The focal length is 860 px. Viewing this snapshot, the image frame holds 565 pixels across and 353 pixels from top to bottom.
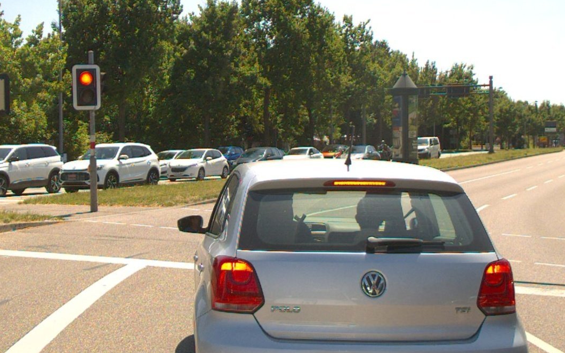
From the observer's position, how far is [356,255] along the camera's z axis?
403cm

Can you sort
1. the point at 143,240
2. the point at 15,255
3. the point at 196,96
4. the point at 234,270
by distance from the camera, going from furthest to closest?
1. the point at 196,96
2. the point at 143,240
3. the point at 15,255
4. the point at 234,270

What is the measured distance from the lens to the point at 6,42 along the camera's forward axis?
1400 inches

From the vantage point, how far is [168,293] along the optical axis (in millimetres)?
9223

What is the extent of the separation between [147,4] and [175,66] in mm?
10704

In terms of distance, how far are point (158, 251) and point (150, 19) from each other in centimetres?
3276

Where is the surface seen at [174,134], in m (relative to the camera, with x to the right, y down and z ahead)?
(-7.79, -2.91, 61.38)

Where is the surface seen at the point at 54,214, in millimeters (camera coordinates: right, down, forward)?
(-5052, 797, 18800)

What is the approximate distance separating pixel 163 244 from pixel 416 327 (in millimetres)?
9967

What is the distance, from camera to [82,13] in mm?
42672

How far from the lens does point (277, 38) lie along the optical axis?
193ft

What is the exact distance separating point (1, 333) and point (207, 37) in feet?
152

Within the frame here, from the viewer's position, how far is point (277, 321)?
13.1ft

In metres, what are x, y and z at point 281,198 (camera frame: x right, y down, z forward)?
(-0.01, 0.10, 4.31)

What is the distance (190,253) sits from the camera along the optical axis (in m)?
12.7

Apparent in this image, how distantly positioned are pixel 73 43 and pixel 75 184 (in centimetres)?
1650

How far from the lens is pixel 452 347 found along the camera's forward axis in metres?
4.01

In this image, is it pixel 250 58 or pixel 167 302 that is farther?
pixel 250 58

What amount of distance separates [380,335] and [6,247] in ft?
33.3

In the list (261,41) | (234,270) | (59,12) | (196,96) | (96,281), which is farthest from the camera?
(261,41)

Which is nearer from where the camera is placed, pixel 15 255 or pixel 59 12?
pixel 15 255

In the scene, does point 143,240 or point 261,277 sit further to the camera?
point 143,240

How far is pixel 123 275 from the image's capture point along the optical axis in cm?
1040
